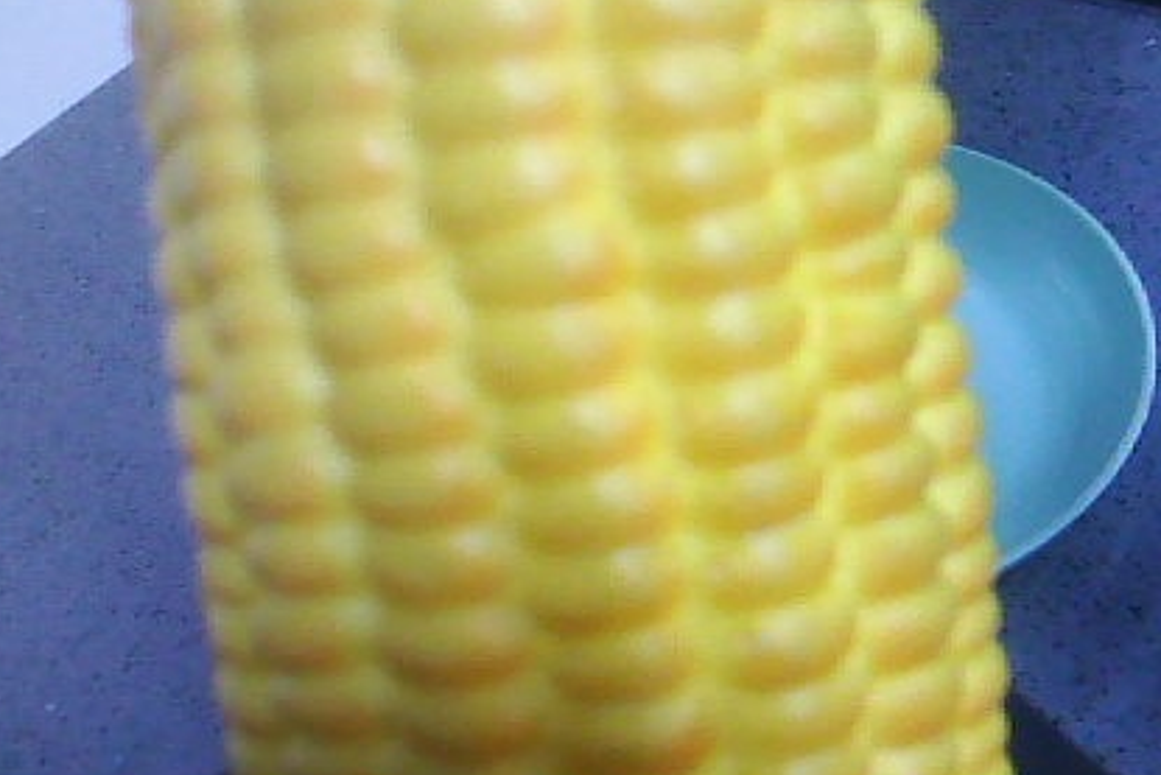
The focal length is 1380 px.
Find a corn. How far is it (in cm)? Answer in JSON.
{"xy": [549, 118], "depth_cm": 7.0}
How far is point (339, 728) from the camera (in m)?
0.08
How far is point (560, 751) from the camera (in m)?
0.07
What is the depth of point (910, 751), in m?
0.08
